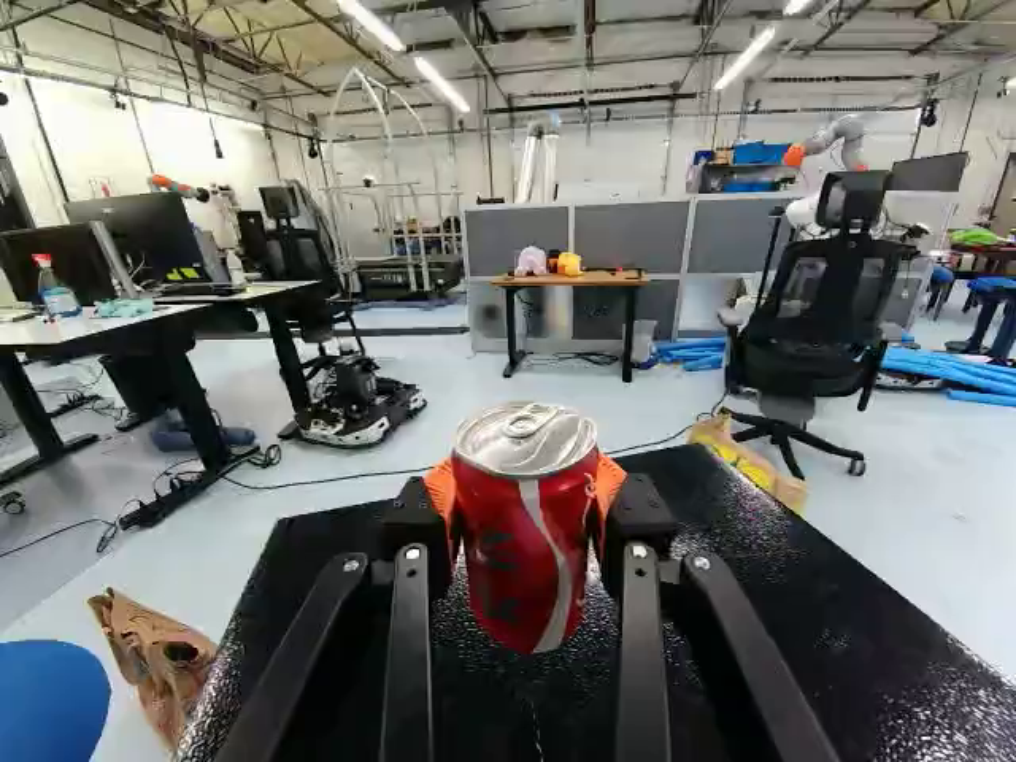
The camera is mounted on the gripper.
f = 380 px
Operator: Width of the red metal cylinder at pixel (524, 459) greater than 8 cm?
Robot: no
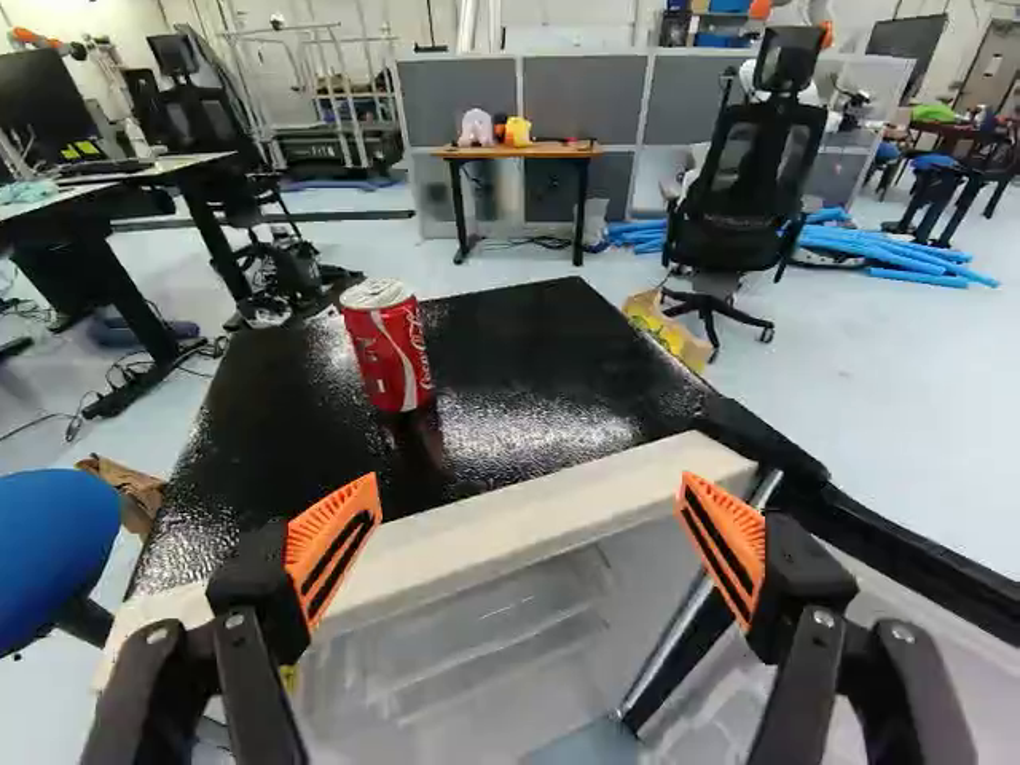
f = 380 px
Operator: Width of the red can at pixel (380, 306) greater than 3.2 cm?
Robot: yes
